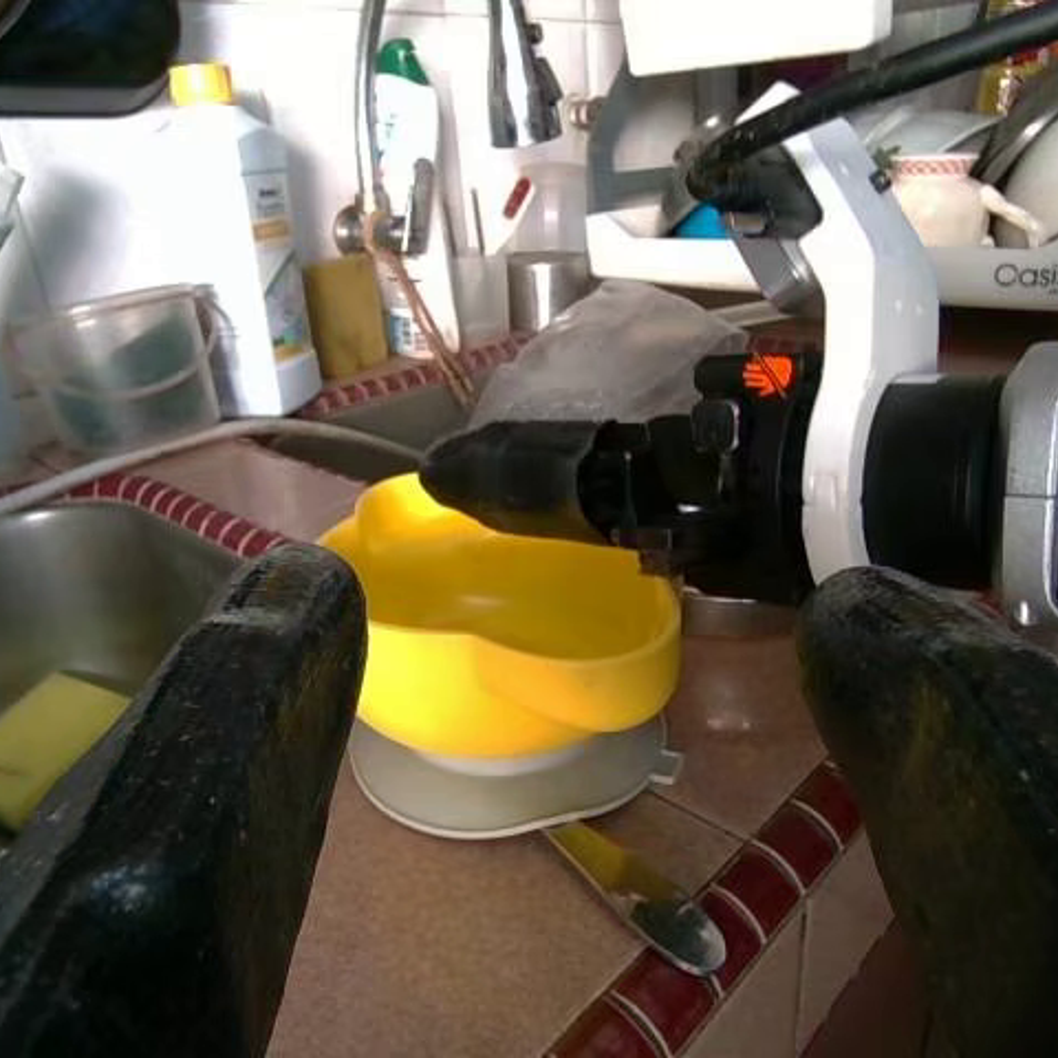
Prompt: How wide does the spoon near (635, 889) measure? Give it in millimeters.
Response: 14 millimeters.

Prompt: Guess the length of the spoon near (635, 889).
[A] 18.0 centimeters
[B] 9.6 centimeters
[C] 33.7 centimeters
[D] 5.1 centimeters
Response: D

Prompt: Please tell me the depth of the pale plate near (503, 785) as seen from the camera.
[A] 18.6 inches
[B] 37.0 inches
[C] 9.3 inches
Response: C

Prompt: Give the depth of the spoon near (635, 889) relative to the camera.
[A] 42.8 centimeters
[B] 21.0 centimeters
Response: B

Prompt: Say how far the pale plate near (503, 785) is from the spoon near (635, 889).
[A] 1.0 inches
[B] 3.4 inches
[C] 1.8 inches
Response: C

